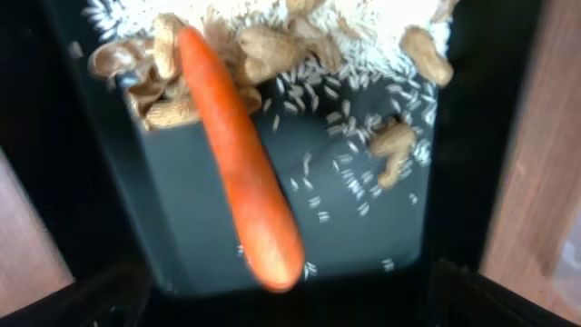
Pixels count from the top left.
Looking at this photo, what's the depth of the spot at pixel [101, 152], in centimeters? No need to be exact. around 14 cm
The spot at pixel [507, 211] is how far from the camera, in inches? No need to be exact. around 7 in
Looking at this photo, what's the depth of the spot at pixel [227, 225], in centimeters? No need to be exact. around 17 cm
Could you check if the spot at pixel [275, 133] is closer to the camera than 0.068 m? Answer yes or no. no
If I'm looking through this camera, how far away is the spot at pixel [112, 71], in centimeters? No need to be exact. around 12 cm
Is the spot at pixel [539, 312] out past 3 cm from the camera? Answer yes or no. yes
